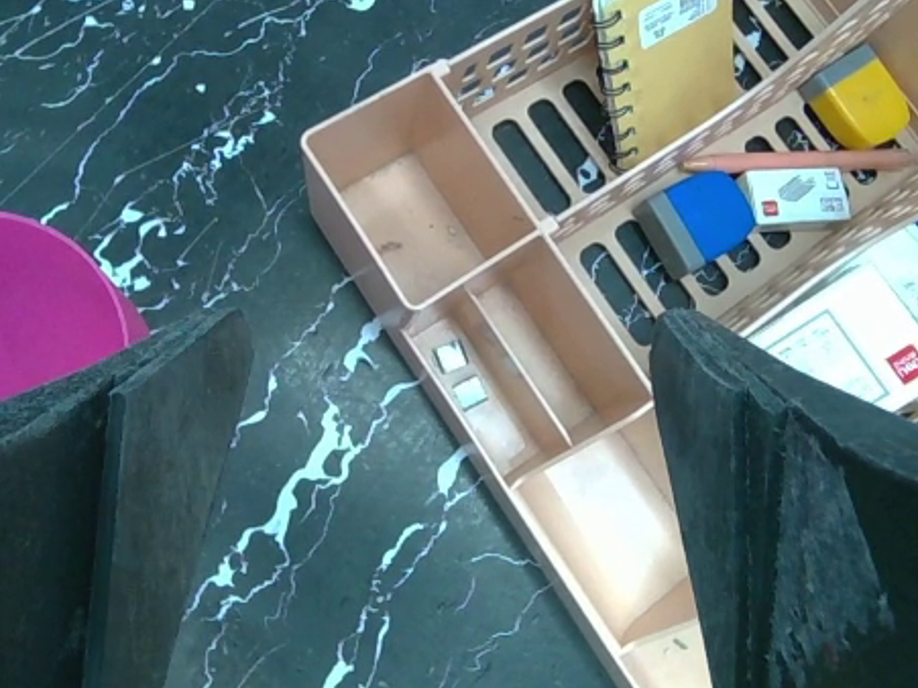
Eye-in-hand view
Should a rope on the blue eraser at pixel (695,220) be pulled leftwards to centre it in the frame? Yes.
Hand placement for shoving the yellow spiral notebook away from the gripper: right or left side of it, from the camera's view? Left.
